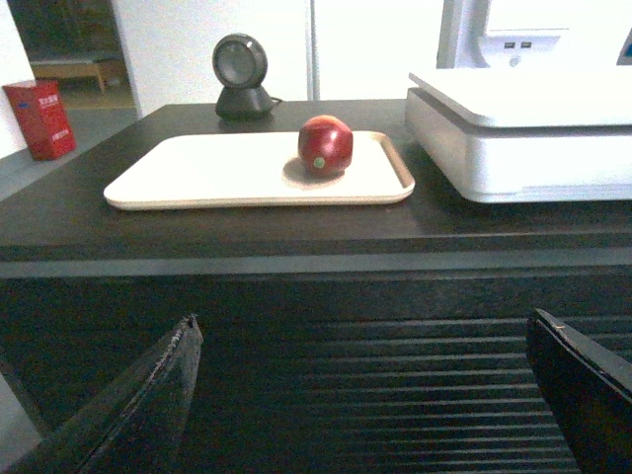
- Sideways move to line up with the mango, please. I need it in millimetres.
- 7 mm left
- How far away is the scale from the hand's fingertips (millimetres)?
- 272 mm
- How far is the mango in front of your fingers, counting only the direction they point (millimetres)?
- 319 mm
